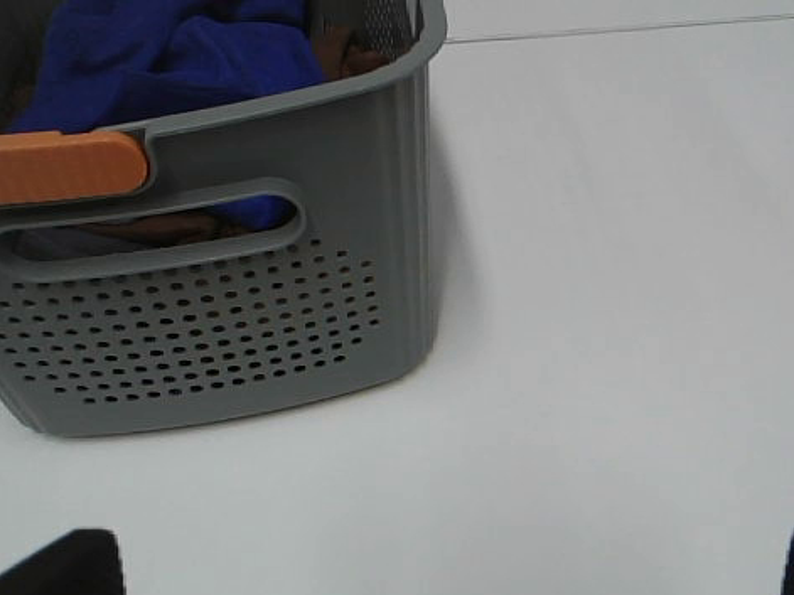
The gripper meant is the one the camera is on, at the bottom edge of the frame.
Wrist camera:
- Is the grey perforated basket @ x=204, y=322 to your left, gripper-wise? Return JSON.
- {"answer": true}
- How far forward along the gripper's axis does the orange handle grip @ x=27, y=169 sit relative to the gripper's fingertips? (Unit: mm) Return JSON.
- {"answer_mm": 198}
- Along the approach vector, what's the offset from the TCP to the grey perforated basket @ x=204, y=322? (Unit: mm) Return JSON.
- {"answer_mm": 262}
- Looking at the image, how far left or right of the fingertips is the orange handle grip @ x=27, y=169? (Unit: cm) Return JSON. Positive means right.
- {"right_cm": -14.5}
